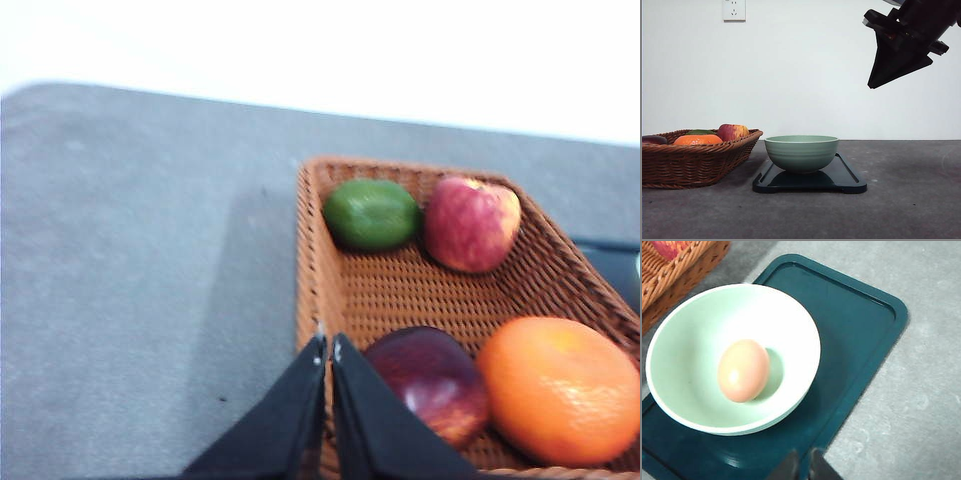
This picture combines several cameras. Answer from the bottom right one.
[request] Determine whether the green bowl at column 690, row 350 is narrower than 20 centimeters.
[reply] yes
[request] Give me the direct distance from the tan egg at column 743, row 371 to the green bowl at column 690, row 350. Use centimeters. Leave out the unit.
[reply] 5.7
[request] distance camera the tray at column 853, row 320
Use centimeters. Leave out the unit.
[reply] 32.4
